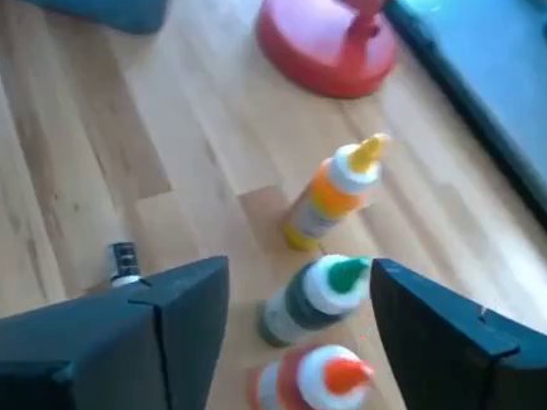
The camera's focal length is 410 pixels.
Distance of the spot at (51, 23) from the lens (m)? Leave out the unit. 0.338
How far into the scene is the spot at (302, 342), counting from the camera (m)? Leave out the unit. 0.278
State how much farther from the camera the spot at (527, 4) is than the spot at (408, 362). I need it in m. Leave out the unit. 2.516
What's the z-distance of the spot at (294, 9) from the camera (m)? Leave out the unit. 0.399
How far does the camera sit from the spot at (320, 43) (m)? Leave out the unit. 0.387
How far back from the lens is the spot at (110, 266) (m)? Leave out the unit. 0.250
